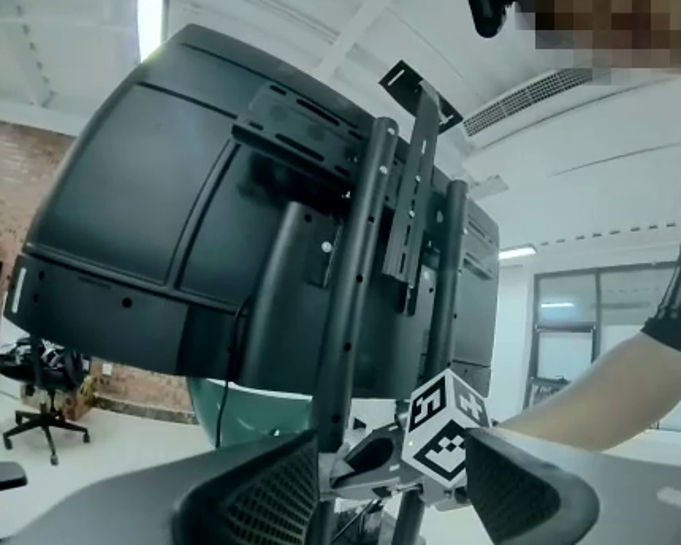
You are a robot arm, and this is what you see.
* **farther from lens, point column 493, row 387 or point column 281, row 300:** Point column 493, row 387
* **point column 200, row 320 range from camera:** 13.5 inches
* **foreground pick, point column 339, row 442 vs point column 258, row 233:** Point column 339, row 442
